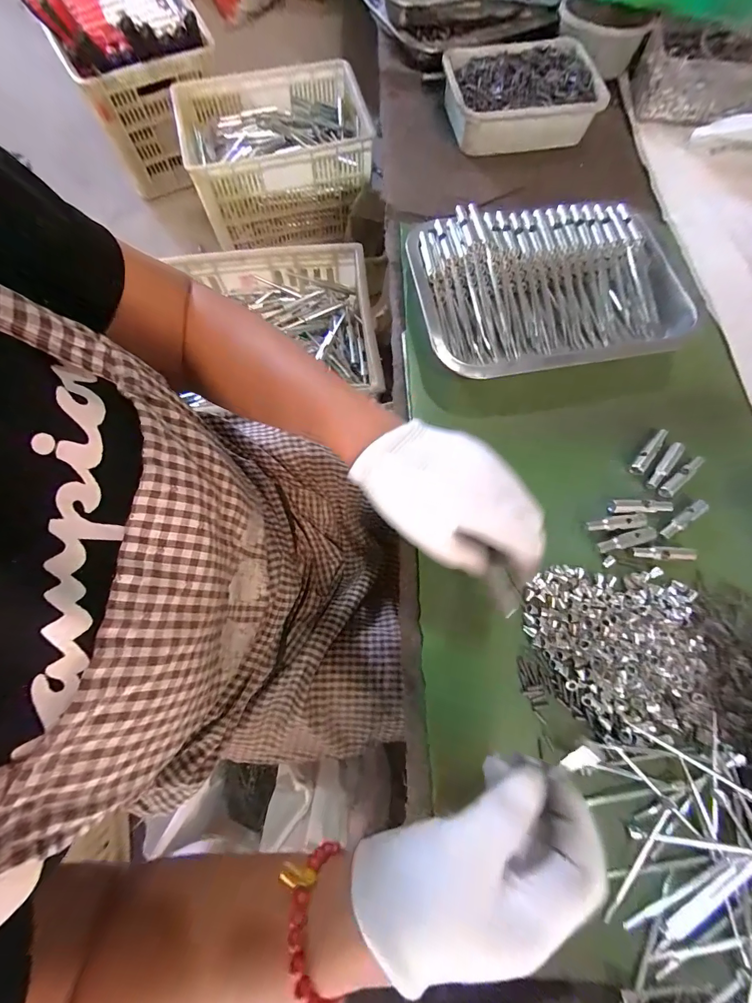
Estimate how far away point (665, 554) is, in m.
0.305
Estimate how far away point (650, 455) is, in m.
0.331
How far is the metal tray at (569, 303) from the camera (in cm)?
36.2
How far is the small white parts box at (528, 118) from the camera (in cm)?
45.5
